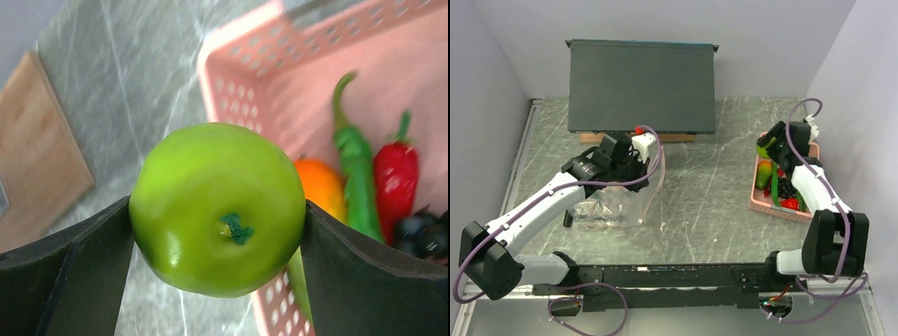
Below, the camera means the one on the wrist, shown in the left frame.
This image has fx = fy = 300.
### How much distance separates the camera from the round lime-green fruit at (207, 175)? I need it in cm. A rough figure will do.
11

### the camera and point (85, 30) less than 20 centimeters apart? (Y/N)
N

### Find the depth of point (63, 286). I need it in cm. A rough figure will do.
8

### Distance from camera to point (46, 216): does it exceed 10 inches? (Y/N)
Y

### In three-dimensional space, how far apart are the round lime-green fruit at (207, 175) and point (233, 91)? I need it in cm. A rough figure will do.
14

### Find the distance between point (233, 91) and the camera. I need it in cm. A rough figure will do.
23

